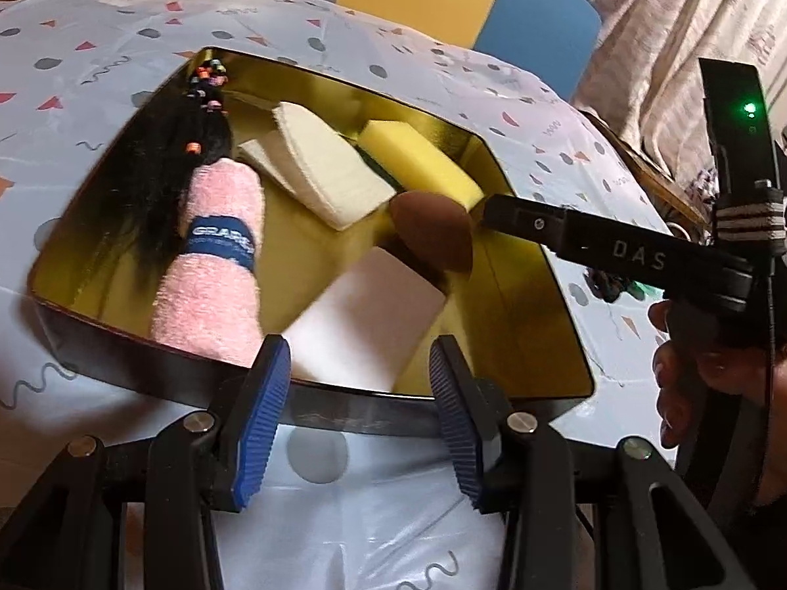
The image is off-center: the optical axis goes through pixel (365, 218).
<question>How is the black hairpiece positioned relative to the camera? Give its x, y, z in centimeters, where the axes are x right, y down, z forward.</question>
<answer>-10.1, -2.9, 18.5</answer>
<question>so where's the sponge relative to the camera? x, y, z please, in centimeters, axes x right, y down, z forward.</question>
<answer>4.9, -0.3, 25.9</answer>
